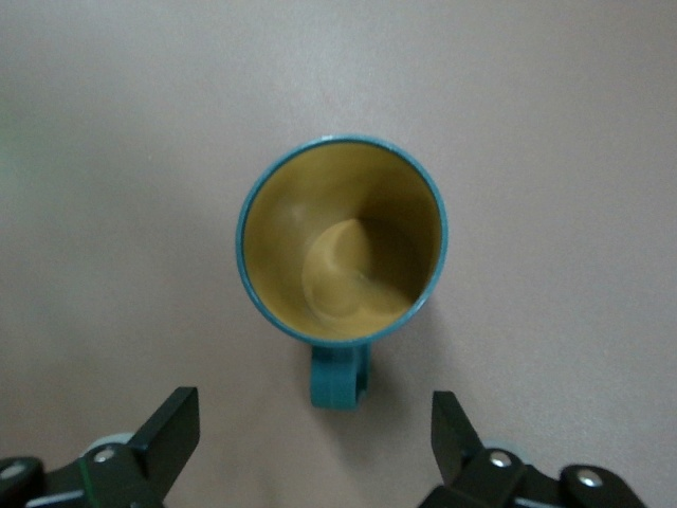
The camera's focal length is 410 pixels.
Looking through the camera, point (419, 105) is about 265 mm away.
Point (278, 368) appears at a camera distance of 240 mm.
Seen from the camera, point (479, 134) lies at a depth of 255 mm.
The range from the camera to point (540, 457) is 211 mm.
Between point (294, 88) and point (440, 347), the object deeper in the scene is point (294, 88).
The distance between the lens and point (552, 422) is 214 mm.
